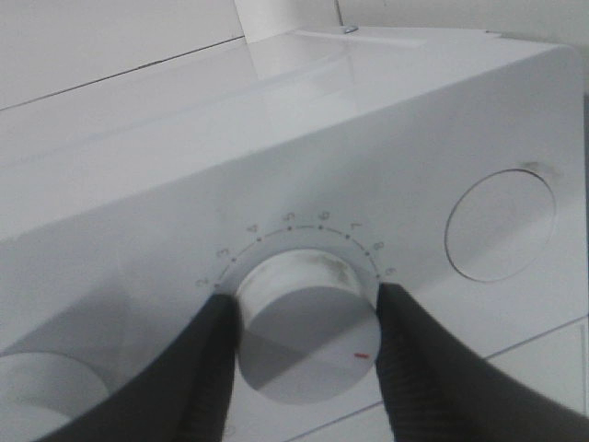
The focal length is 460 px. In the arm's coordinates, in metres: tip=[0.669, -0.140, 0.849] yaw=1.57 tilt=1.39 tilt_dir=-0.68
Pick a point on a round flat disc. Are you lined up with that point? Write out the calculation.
Round flat disc: pixel (502, 226)
Where the gripper would land if lowered straight down: (295, 324)
Gap right in the image ≈ -0.010 m, ignoring height (the point only appears right of the landing spot because of the viewpoint)
Gap up in the image ≈ -0.002 m
Image right, in the arm's axes = (cos(yaw), sin(yaw)) = (cos(1.57), sin(1.57)) = (0.001, 1.000)
Image up, in the arm's axes = (-sin(yaw), cos(yaw)) = (-1.000, 0.001)
Move = gap right × image right + gap up × image up = -0.010 × (0.001, 1.000) + (-0.002) × (-1.000, 0.001) = (0.002, -0.010) m
Target = tip + move = (0.669, -0.140) + (0.002, -0.010) = (0.671, -0.150) m
Length of the move = √(0.002² + (-0.010)²) = 0.010 m
Lined up (within 0.02 m)? 0.010 < 0.02, so yes
